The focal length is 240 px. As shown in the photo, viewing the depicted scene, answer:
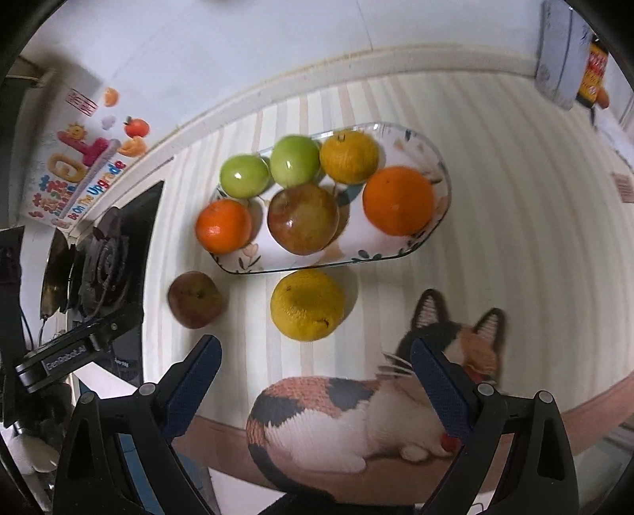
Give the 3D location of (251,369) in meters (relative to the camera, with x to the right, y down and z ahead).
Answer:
(-0.070, 0.110, 0.247)

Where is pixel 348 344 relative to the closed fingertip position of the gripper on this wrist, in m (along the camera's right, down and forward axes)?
(0.030, 0.033, 0.089)

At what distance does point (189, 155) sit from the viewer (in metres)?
0.40

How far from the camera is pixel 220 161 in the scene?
0.35 m

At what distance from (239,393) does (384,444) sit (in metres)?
0.17

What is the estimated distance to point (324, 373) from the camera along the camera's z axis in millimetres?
220

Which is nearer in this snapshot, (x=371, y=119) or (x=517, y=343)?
(x=517, y=343)

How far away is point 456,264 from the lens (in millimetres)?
199

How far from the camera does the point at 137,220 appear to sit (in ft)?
1.35

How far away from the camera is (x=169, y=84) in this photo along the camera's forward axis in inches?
10.29

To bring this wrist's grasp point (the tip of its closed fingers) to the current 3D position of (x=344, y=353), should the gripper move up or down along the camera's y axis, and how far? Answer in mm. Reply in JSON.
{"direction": "down", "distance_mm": 42}

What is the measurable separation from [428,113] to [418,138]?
8.3 cm

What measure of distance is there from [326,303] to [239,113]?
0.37 metres

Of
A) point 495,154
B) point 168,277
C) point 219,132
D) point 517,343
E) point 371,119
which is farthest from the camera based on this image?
point 219,132

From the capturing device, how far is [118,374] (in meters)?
0.34

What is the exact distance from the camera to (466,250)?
0.20 m

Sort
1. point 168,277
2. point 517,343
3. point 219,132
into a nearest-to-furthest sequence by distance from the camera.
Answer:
point 517,343, point 168,277, point 219,132

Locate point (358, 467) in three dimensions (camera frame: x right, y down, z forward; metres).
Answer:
(0.043, 0.197, 0.182)

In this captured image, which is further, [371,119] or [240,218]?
[371,119]

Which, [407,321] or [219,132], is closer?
[407,321]

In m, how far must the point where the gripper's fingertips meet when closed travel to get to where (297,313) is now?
0.05

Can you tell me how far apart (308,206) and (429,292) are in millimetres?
130

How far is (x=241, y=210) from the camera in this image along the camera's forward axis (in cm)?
24.6

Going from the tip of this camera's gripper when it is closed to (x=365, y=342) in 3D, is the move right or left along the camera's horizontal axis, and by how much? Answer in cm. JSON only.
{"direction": "right", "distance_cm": 4.5}

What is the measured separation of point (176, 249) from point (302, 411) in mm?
294

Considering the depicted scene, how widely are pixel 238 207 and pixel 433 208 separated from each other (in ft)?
0.62

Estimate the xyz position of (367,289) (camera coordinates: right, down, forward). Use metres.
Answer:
(0.049, 0.019, 0.224)
